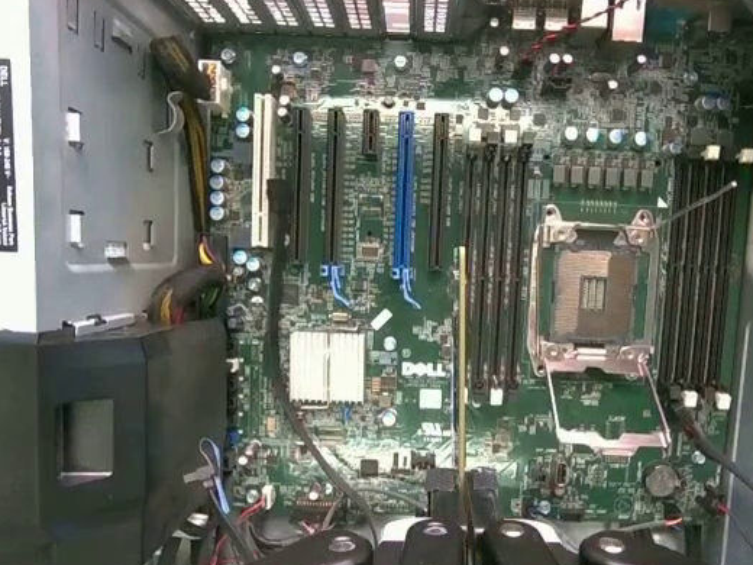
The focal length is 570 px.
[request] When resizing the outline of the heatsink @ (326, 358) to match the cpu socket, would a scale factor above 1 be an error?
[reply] No
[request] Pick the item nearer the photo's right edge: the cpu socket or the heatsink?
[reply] The cpu socket
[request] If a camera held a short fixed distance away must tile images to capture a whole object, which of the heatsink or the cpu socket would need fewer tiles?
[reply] The heatsink
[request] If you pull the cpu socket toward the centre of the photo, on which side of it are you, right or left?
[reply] Left
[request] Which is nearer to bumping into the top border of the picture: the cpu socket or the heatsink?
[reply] The cpu socket
